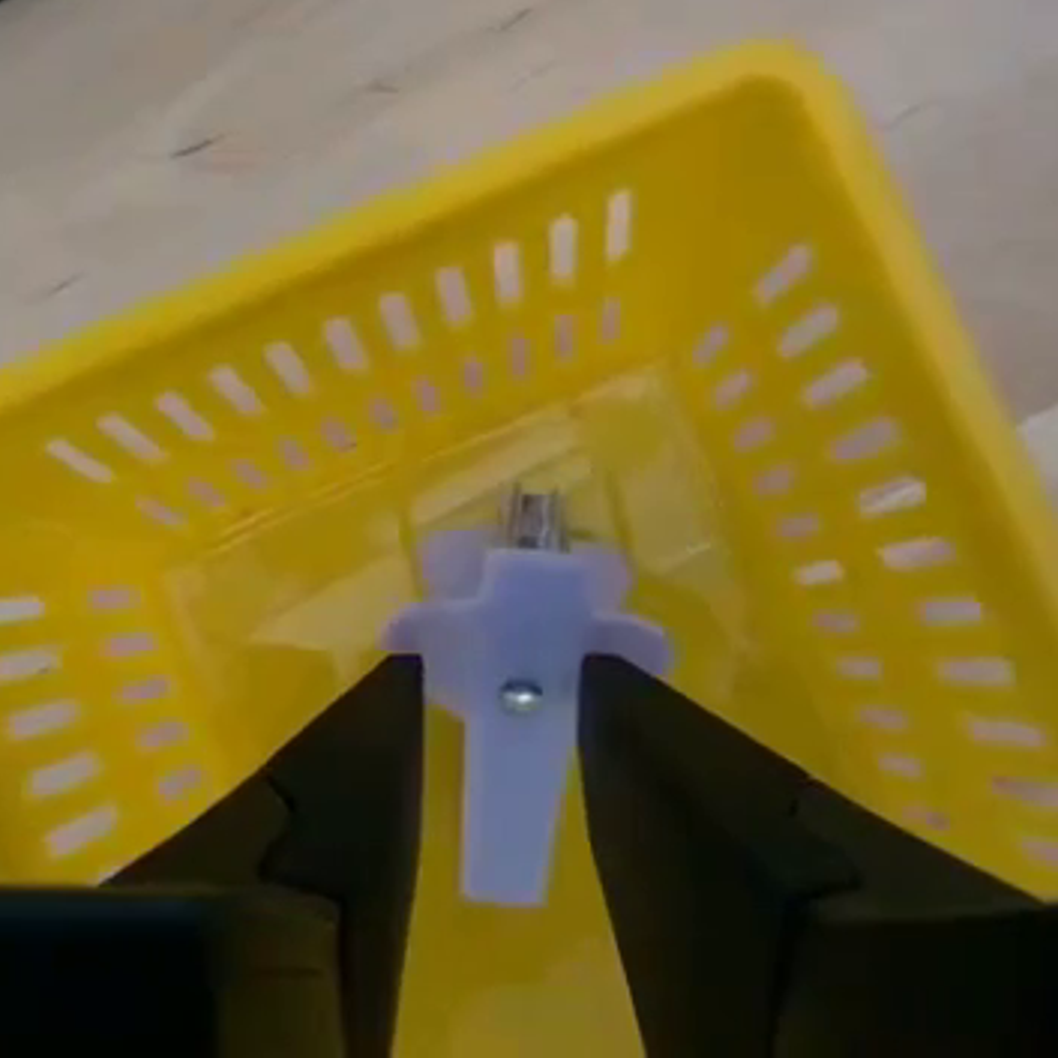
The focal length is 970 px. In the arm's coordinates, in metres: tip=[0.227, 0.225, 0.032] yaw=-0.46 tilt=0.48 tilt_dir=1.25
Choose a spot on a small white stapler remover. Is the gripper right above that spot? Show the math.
Small white stapler remover: pixel (514, 699)
Going straight down, the gripper lands at: (496, 695)
Error right in the picture ≈ 0.002 m
Error up in the picture ≈ 0.000 m
Picture right, in the arm's axes = (cos(yaw), sin(yaw)) = (cos(-0.46), sin(-0.46)) = (0.896, -0.444)
Picture up, in the arm's axes = (-sin(yaw), cos(yaw)) = (0.444, 0.896)
Move = error right · picture right + error up · picture up = 0.002 · (0.896, -0.444) + 0.000 · (0.444, 0.896) = (0.002, -0.001) m
New position = tip + move = (0.227, 0.225) + (0.002, -0.001) = (0.229, 0.224) m
Distance to move = √(0.002² + (-0.001)²) = 0.002 m
Lined up (within 0.02 m)? 0.002 < 0.02, so yes
